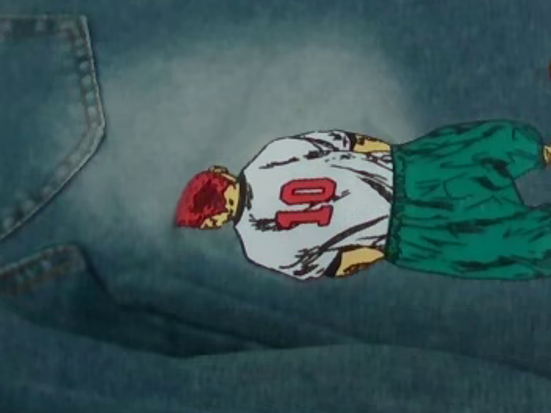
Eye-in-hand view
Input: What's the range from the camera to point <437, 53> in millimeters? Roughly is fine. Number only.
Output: 342
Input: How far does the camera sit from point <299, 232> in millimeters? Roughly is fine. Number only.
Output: 323
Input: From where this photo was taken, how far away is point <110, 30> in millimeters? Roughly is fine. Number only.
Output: 390
